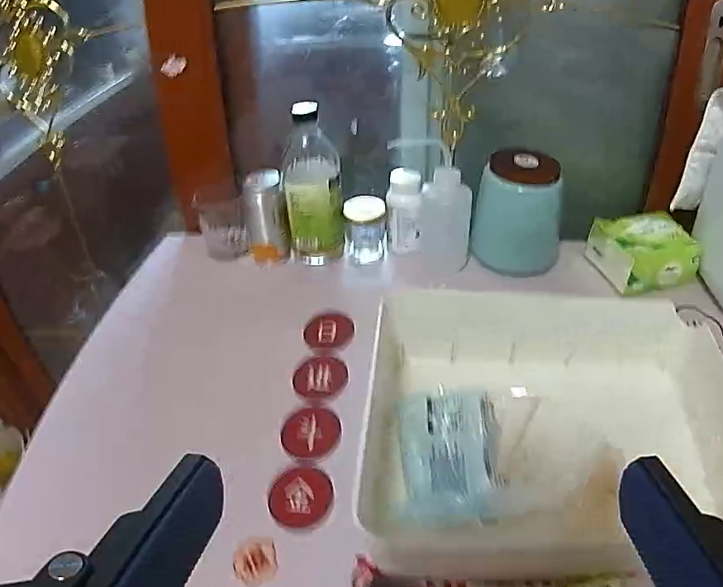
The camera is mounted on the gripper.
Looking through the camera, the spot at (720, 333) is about 515 mm away.
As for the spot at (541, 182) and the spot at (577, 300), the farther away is the spot at (541, 182).
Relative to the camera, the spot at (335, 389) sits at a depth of 493 mm.
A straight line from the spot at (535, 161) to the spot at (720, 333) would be 318 mm long.
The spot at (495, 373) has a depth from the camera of 492 mm.
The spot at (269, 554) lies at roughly 359 mm from the camera.
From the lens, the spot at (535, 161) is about 574 mm away.
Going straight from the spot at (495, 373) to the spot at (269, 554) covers 277 mm.
